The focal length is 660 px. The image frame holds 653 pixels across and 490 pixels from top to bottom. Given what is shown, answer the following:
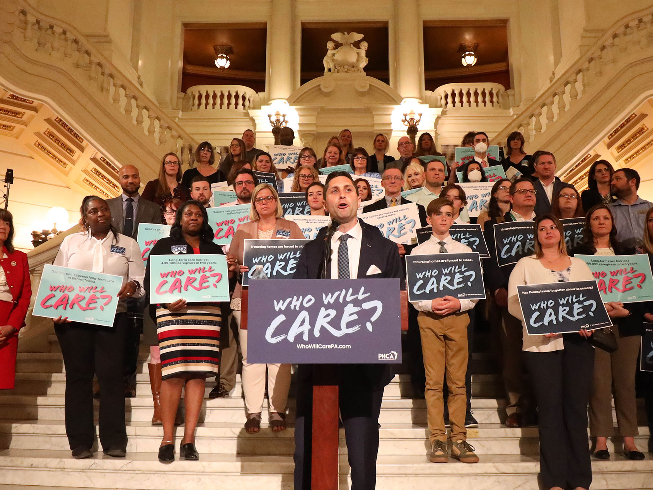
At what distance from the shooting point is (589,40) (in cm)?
1228

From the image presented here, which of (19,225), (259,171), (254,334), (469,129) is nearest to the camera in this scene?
(254,334)

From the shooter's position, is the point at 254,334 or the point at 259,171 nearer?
the point at 254,334

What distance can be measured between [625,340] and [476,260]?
124cm

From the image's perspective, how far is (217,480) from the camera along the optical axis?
4184mm

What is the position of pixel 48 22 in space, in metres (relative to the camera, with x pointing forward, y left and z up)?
(9.90, 4.15, 3.32)

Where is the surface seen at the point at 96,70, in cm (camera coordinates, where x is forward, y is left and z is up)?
(1063, 369, 280)

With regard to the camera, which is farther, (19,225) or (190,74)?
(190,74)

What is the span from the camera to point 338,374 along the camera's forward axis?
2.90 metres

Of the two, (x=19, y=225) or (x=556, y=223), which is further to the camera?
(x=19, y=225)

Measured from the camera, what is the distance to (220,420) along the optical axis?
16.1 ft

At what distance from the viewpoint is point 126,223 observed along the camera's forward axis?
5851 millimetres

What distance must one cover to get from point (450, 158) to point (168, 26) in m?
7.31

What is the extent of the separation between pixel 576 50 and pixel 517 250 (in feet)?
28.5

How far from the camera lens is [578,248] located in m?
5.18

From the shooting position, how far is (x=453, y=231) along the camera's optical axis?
5.26 metres

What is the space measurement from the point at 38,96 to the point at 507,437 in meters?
8.23

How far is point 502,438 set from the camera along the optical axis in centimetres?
463

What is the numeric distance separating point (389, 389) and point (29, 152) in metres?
9.44

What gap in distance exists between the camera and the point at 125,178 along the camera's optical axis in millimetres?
5894

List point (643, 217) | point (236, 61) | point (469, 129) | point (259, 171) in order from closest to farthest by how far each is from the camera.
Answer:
point (643, 217)
point (259, 171)
point (469, 129)
point (236, 61)

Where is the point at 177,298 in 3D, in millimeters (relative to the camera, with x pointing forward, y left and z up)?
(4276, 961, -344)

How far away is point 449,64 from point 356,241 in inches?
673
